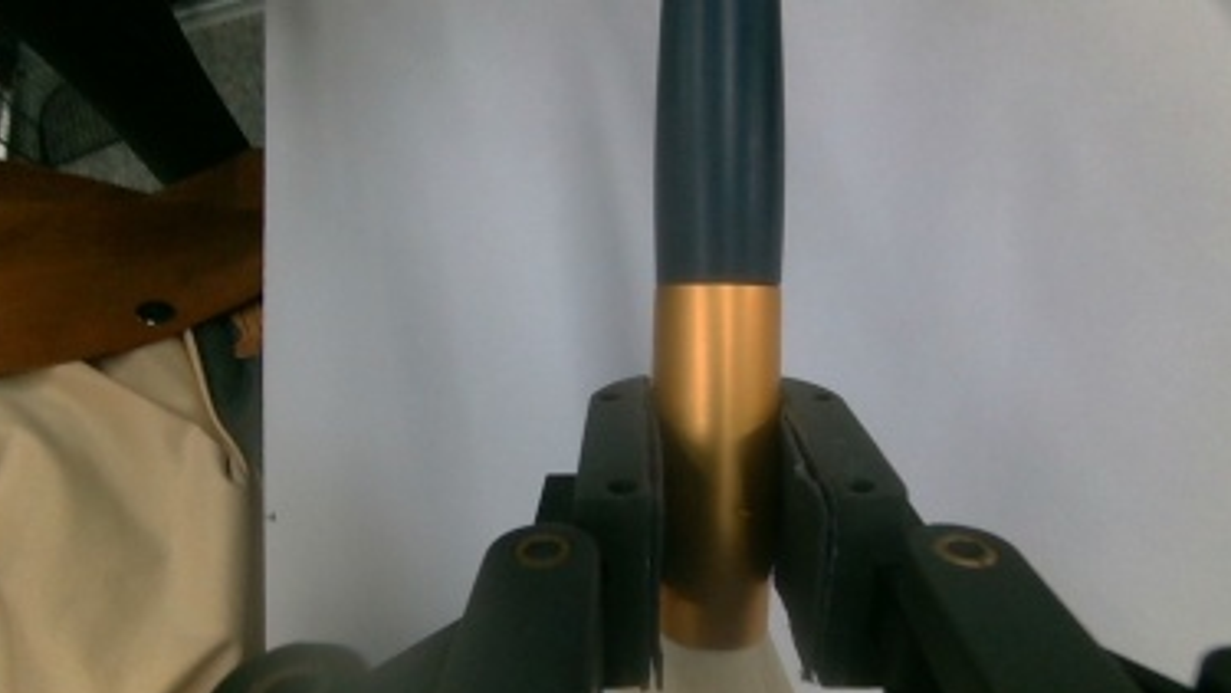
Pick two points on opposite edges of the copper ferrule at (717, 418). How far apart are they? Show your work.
True size ≈ 4.2 cm
Opposite edges: (717, 284), (717, 648)
Apparent size = 648 − 284 = 364 px
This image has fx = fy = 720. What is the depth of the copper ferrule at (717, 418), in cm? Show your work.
Distance = focal length × true size / apparent size = 720 × 4.2 / 364 = 8.3 cm
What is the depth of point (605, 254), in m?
0.20
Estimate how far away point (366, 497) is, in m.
0.18
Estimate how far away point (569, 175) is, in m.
0.21
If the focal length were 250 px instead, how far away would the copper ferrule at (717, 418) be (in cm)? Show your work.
Distance = focal length × true size / apparent size = 250 × 4.2 / 364 = 2.9 cm
